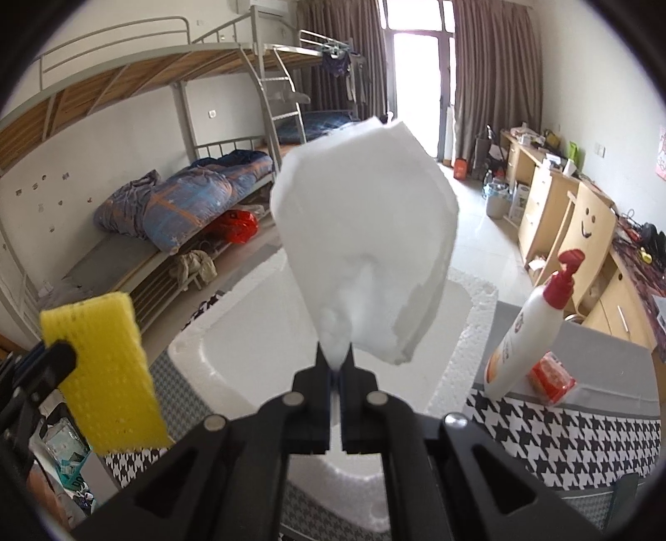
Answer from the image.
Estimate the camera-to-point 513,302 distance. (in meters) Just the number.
1.321

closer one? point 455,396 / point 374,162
point 374,162

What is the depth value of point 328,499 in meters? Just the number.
0.083

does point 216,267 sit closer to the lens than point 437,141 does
Yes

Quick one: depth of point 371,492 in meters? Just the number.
0.084

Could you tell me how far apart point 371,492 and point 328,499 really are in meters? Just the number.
0.019

